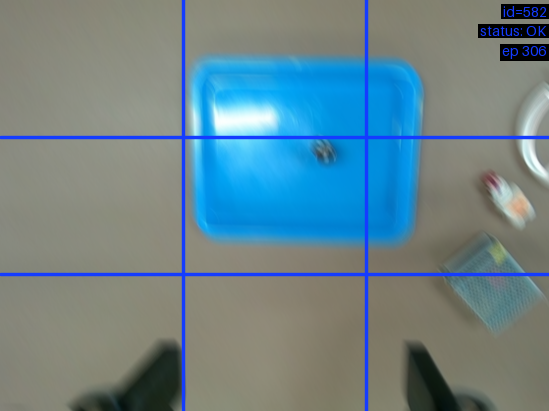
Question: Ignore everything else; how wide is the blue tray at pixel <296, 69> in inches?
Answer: 13.2 in

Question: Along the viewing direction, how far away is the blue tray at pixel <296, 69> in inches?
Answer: 21.3 in

